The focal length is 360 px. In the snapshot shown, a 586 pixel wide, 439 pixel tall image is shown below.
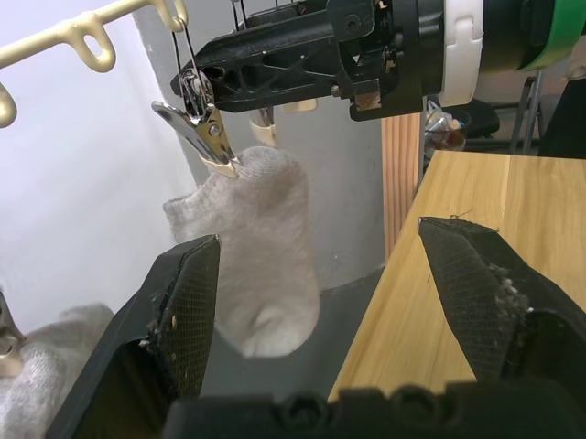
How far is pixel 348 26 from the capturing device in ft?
0.40

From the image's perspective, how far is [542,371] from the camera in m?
0.06

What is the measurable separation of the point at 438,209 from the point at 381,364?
26.7cm

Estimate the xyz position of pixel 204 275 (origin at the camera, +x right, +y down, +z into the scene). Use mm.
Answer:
(-23, 15, 92)

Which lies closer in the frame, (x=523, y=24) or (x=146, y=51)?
(x=523, y=24)

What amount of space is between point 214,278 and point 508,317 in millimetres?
72

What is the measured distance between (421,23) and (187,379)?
12.9 cm

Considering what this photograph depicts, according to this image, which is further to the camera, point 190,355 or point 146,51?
point 146,51

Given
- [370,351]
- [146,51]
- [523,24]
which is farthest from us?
[146,51]

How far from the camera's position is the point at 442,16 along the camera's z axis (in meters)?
0.12

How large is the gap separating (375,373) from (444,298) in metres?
0.26

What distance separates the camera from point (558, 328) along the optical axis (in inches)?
2.41

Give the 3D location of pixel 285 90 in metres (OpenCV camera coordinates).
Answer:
(-0.005, -0.048, 0.139)

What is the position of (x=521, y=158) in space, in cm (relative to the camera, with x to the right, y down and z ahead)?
(35.6, -9.3, 57.9)

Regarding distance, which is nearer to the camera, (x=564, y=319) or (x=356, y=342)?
(x=564, y=319)

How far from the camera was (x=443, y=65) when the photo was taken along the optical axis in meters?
0.13

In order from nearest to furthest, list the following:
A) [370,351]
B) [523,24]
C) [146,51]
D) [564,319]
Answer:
[564,319] → [523,24] → [370,351] → [146,51]

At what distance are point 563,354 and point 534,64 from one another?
11.8 centimetres

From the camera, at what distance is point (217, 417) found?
0.174ft

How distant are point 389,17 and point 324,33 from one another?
0.075 ft

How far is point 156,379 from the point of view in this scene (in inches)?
2.60

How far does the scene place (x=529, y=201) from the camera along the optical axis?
1.584 feet

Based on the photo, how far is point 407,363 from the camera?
12.55 inches
